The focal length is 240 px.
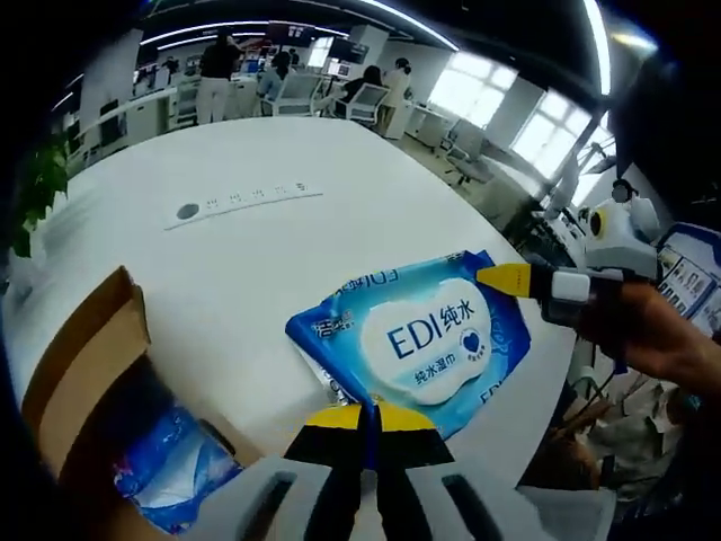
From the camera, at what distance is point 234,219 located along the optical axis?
1.004ft

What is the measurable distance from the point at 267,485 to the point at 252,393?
0.173 metres

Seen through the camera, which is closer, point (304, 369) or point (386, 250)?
point (304, 369)

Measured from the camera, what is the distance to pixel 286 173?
42.3 centimetres

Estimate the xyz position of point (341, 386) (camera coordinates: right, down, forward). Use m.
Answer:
(-0.014, 0.045, 0.110)

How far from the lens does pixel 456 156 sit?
2.159 m

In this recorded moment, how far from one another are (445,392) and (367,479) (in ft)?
0.428

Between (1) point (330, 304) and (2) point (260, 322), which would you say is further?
(2) point (260, 322)

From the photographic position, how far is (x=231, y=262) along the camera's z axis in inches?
10.37

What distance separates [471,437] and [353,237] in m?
0.328

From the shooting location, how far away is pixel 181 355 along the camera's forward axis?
7.04 inches

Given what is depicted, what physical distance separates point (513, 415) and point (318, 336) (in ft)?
1.018

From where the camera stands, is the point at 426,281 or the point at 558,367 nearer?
the point at 426,281

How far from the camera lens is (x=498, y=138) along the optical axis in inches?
119.32

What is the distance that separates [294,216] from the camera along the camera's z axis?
0.349 meters

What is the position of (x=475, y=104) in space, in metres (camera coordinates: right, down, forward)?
(1.879, -3.406, 2.921)

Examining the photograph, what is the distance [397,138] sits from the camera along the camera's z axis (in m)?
3.178
